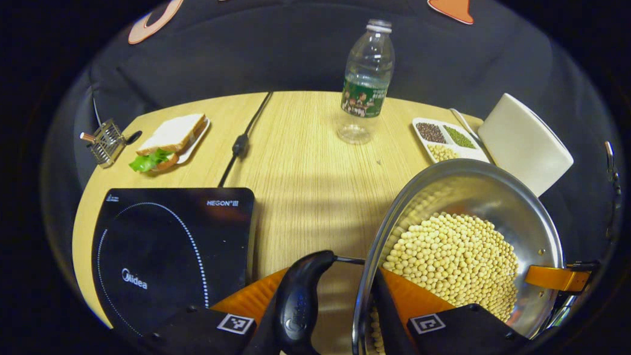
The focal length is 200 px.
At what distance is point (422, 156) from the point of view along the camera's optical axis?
0.871ft

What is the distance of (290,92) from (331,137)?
0.651 feet

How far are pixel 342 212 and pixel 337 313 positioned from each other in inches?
4.76

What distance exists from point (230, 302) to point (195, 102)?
19.27 inches

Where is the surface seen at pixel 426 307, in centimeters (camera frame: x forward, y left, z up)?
(6.5, -5.6, -7.6)

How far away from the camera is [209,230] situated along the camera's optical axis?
0.14 metres

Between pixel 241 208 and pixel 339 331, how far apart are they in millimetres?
156

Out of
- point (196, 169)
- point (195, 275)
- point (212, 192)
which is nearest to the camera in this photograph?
point (195, 275)

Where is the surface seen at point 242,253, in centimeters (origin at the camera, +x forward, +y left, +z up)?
(13.0, 5.8, -6.6)

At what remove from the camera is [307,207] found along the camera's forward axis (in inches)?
8.08

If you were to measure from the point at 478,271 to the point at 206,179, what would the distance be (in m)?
0.35

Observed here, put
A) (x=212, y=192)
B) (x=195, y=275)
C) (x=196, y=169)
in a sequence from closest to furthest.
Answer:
1. (x=195, y=275)
2. (x=212, y=192)
3. (x=196, y=169)

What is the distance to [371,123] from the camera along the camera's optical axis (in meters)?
0.25

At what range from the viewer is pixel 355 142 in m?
0.27

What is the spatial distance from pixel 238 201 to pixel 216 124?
230 mm

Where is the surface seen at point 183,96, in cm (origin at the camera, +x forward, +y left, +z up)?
(40.0, 37.6, 26.4)

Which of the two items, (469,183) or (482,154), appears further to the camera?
(482,154)

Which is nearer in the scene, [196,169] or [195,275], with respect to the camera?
[195,275]

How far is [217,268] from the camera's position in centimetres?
11.9

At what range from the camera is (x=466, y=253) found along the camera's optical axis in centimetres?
14.2

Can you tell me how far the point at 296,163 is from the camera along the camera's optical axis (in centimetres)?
24.8

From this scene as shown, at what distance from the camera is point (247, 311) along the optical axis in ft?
0.23

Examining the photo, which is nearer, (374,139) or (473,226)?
(473,226)
